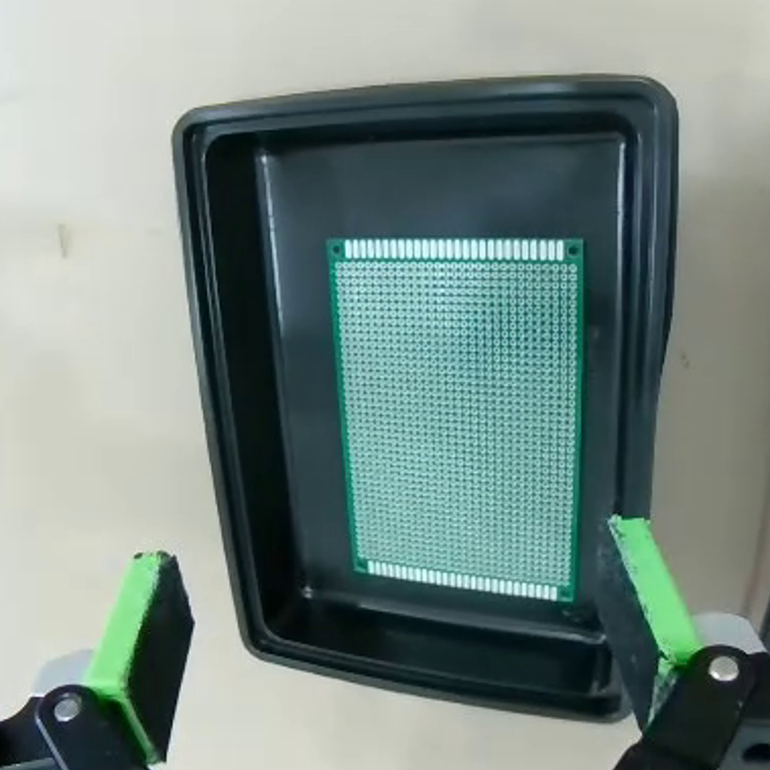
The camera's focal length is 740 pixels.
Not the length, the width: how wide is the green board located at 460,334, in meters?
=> About 0.077 meters
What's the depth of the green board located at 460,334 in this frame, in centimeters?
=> About 21.9 centimeters
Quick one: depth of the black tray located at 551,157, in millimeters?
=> About 195 millimeters
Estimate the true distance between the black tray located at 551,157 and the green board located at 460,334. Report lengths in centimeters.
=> About 5.9 centimeters
